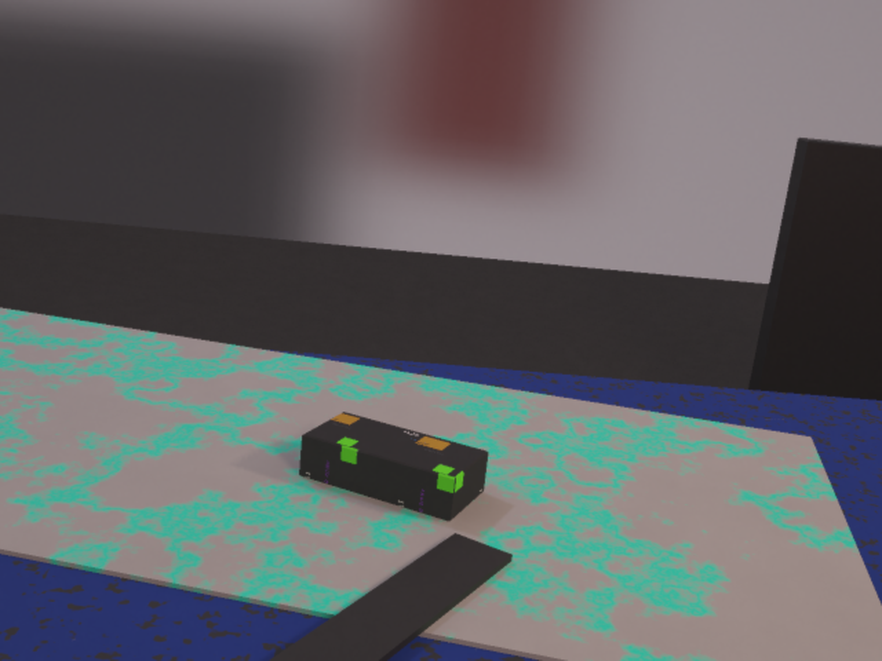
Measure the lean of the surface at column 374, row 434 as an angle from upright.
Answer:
90 deg
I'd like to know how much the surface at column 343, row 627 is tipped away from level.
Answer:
0 deg
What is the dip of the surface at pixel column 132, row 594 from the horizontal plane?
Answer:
0 deg
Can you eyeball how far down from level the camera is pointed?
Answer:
16 deg
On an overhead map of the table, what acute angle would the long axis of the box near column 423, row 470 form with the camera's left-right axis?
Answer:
25 deg
